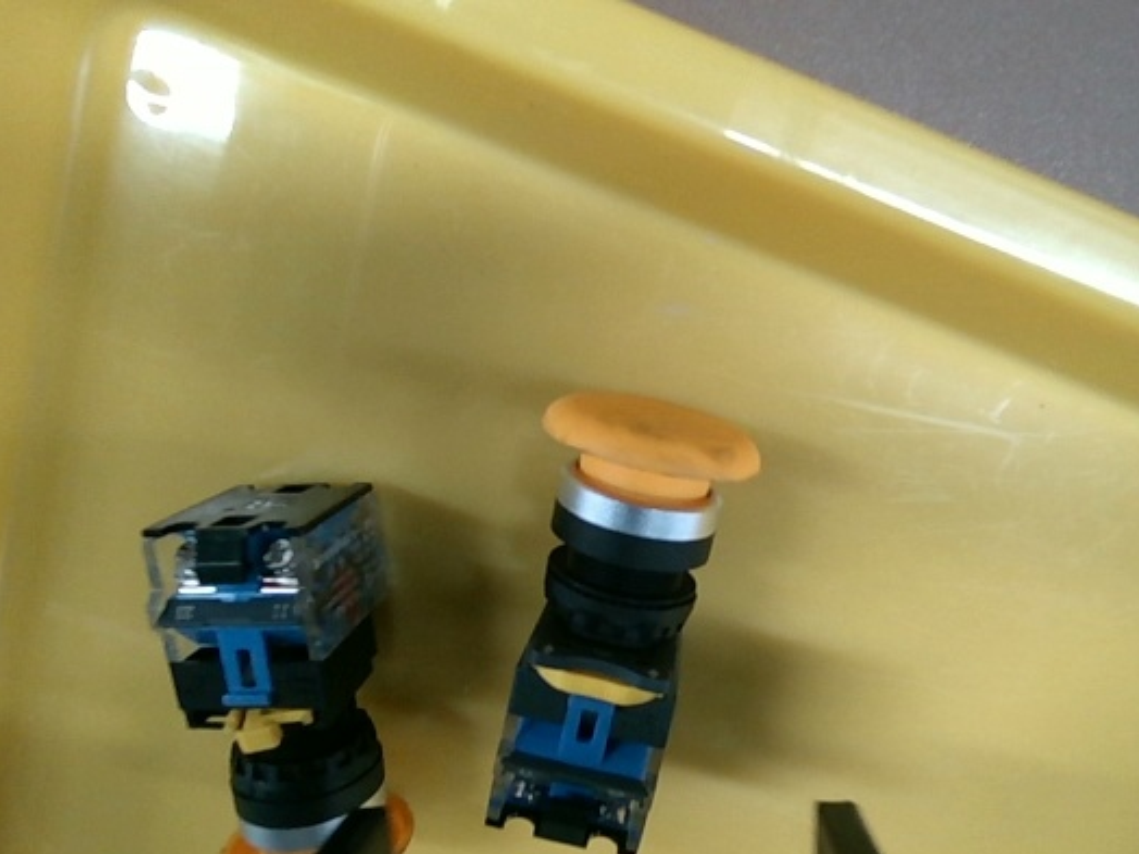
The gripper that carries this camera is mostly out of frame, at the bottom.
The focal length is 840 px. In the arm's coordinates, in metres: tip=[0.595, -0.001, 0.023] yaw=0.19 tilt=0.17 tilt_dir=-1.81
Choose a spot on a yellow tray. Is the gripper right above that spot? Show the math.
Yellow tray: pixel (1024, 609)
Where the gripper would land: (603, 831)
Gap right in the image ≈ 0.086 m
Gap up in the image ≈ 0.038 m
Image right, in the arm's axes = (cos(yaw), sin(yaw)) = (cos(0.19), sin(0.19)) = (0.982, 0.189)
Image up, in the arm's axes = (-sin(yaw), cos(yaw)) = (-0.189, 0.982)
Move = gap right · image right + gap up · image up = 0.086 · (0.982, 0.189) + 0.038 · (-0.189, 0.982) = (0.077, 0.054) m
Goal = tip + move = (0.595, -0.001) + (0.077, 0.054) = (0.672, 0.053) m
Length of the move = √(0.077² + 0.054²) = 0.094 m
Lined up (within 0.02 m)? 0.094 ≥ 0.02, so no
